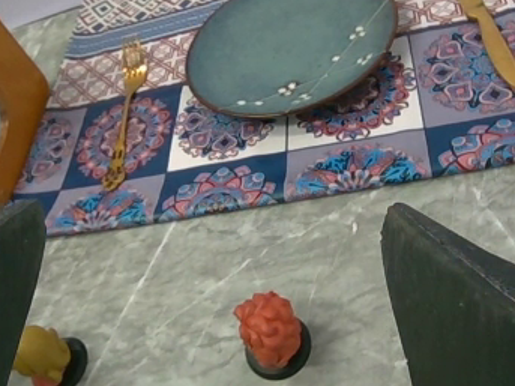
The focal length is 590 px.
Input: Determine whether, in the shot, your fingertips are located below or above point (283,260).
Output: Above
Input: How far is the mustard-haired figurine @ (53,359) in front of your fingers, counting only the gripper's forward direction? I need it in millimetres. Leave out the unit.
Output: 71
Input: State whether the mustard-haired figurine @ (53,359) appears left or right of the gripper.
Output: left
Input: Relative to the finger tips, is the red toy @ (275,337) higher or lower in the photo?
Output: Lower
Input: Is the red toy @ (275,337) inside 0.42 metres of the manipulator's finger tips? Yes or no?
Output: Yes
